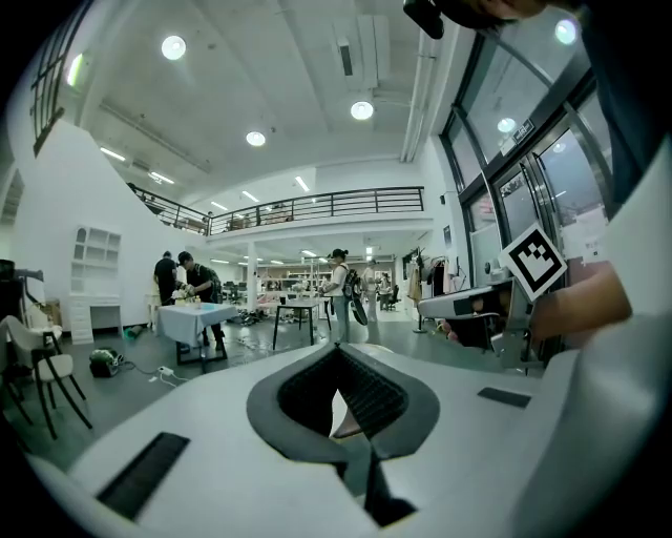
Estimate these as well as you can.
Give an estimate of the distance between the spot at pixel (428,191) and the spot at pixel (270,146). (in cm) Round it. approx. 586 cm
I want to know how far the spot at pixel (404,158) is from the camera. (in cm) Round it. approx. 443 cm
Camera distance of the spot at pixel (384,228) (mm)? approx. 4299 mm
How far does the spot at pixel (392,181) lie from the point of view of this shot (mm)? approx. 4613 mm
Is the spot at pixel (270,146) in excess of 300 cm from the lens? yes
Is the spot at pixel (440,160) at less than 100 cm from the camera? no
